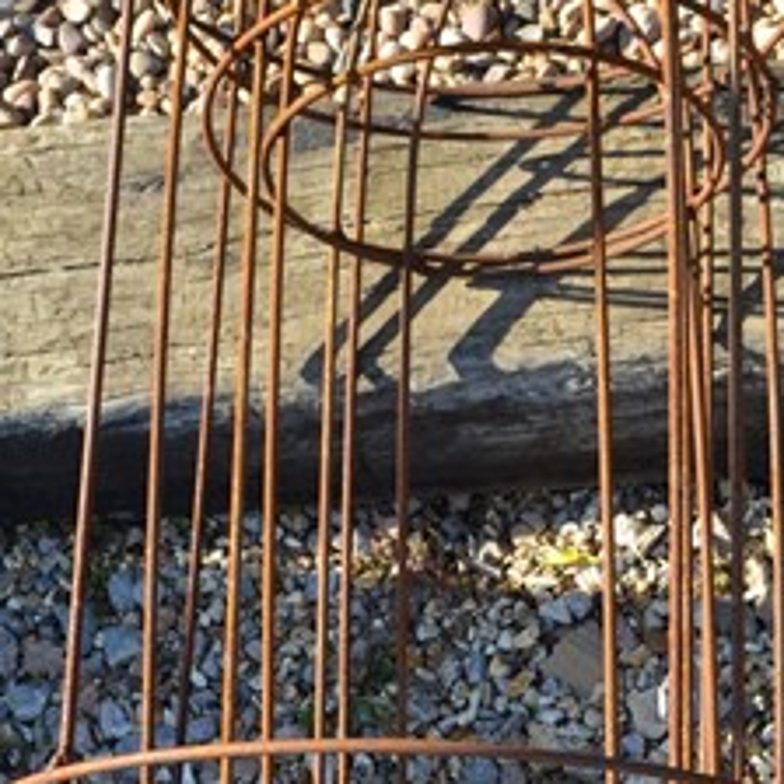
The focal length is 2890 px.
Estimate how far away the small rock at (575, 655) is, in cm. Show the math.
Opposite edges: (583, 622), (583, 701)
Real span ≈ 6.0 cm
Span in pixels = 701 - 622 = 79 px
Distance from the camera = focal length × real span / span in pixels = 2890 × 6.0 / 79 = 219.5 cm
